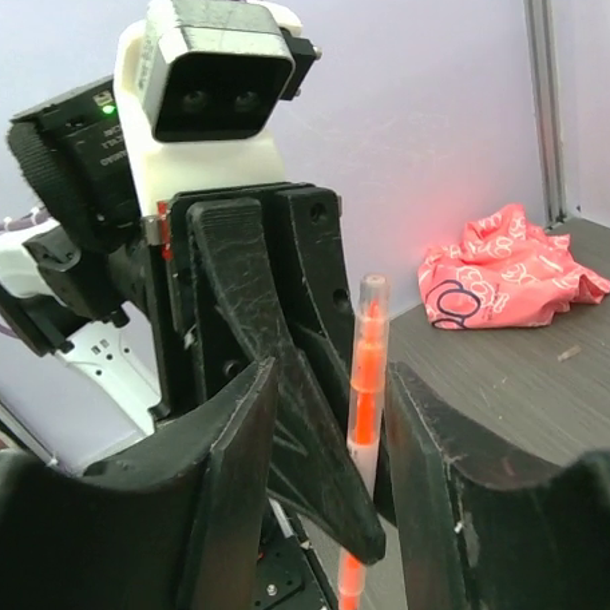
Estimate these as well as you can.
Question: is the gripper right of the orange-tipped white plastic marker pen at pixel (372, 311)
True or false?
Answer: false

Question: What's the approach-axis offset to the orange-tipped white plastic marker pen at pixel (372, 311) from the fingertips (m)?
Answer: Still 0.007 meters.

